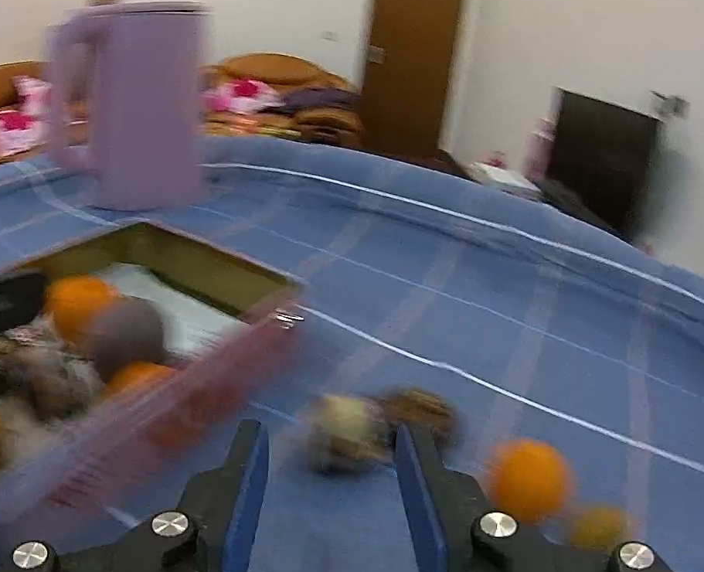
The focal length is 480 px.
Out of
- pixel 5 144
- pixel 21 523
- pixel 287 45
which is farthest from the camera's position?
pixel 287 45

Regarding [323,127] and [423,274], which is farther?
[323,127]

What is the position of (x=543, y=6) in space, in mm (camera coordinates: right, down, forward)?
(1174, -1700, 2350)

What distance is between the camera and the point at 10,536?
115mm

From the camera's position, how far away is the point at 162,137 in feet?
1.416

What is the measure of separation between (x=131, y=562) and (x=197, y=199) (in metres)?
0.468

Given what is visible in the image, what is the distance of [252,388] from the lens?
0.233 m

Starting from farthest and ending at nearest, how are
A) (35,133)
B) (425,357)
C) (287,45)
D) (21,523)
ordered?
(287,45) → (35,133) → (425,357) → (21,523)

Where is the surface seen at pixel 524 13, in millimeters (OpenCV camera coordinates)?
(1167, -1830, 2655)

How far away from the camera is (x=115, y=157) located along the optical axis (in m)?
0.416

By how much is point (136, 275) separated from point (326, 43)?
13.599 ft

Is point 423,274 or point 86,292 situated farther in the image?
point 423,274

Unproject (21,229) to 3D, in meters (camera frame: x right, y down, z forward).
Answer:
(-0.312, -0.058, 0.369)

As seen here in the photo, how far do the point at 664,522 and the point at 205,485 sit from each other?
0.752ft

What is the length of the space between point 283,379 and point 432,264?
18.9 centimetres

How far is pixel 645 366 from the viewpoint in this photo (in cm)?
31.3

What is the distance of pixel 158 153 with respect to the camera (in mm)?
436

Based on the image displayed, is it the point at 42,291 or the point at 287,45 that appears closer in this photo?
the point at 42,291

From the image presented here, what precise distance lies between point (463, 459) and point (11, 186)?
1.682 ft

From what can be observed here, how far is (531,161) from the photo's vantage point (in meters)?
2.234

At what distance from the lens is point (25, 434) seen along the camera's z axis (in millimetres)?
180

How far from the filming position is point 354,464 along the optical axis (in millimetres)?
198

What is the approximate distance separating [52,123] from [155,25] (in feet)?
0.437
